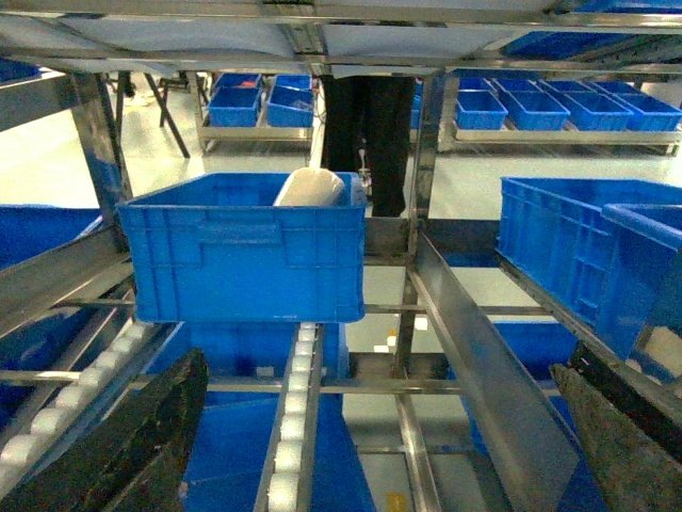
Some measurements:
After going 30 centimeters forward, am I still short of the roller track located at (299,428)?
no
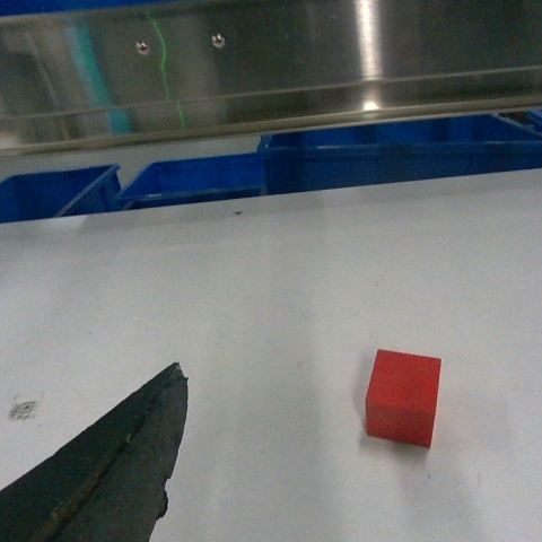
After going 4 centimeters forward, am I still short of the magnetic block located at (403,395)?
yes
